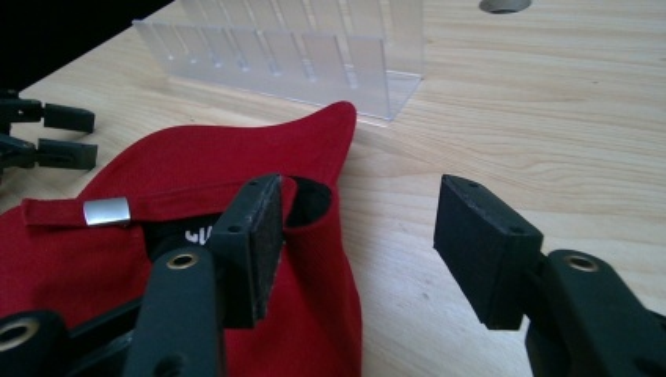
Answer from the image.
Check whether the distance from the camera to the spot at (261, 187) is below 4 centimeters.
Nope.

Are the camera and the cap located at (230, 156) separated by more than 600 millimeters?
Nope.

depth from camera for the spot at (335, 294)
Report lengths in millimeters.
114 millimeters.

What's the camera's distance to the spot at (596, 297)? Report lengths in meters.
0.057 meters.

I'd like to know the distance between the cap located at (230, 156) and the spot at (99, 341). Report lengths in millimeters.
203 millimeters.

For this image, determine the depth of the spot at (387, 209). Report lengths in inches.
8.2 inches.

